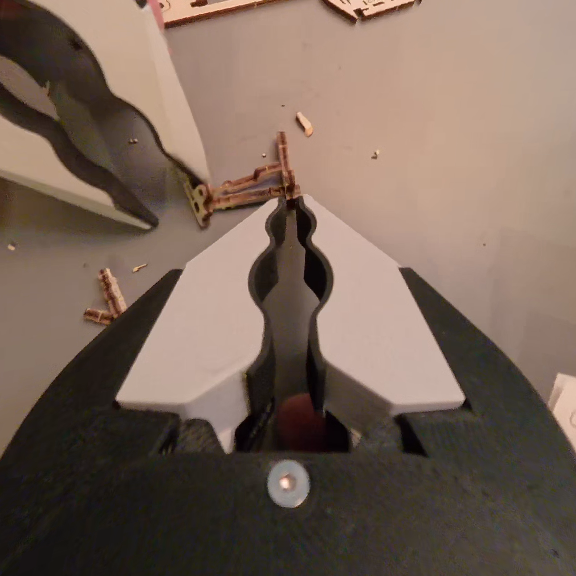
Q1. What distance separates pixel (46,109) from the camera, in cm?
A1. Depth: 15.1 centimetres.

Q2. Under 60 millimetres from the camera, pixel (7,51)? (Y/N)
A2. N

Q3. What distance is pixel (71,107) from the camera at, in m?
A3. The camera is 0.152 metres from pixel (71,107).

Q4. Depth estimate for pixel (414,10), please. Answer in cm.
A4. Looks like 16.1 centimetres.

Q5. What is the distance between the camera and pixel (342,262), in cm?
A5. Roughly 9.8 centimetres from the viewpoint.

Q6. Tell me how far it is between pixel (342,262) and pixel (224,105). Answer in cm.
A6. I get 10.6 centimetres.

